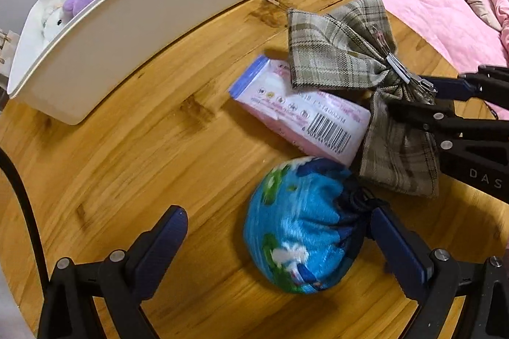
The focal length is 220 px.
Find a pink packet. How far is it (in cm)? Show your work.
Location: (305, 115)
Edge pixels: (240, 75), (359, 145)
Span in pixels = √((359 - 240)² + (145 - 75)²) = 138 px
Physical span ≈ 8.7 cm
Distance from the camera = focal length · physical span / span in pixels = 220 · 8.7 / 138 = 13.9 cm
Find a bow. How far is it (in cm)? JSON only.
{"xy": [342, 56], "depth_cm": 13.2}
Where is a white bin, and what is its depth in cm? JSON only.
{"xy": [148, 5], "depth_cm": 12.4}
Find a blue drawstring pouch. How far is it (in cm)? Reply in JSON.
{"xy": [305, 229], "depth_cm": 10.0}
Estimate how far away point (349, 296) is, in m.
0.119
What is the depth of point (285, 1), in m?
0.199
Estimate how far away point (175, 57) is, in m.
0.173
